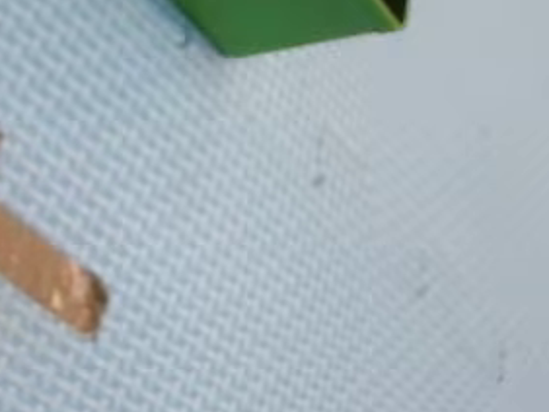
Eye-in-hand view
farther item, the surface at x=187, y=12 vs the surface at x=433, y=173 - the surface at x=433, y=173
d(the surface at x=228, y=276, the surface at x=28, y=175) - 6.4 centimeters
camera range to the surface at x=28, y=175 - 26.6 centimeters
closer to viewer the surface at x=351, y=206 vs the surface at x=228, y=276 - the surface at x=228, y=276
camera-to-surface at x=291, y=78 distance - 34.8 centimeters
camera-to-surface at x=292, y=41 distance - 31.4 centimeters
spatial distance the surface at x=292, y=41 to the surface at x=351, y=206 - 6.3 centimeters
